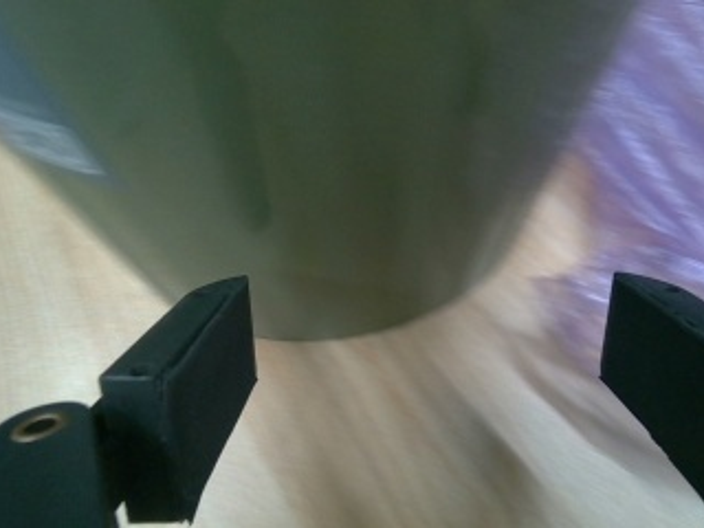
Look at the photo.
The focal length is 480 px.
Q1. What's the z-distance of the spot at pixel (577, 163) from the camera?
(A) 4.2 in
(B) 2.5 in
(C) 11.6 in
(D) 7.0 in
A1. D

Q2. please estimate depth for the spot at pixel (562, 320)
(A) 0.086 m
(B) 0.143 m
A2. B

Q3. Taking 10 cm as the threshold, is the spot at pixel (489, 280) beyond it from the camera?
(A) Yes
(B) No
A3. A

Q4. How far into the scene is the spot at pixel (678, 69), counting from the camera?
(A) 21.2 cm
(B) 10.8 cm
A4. A

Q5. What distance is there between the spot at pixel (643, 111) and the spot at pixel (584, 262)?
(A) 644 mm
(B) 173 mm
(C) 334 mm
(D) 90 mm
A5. D

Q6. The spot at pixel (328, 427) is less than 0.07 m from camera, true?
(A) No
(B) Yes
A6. A

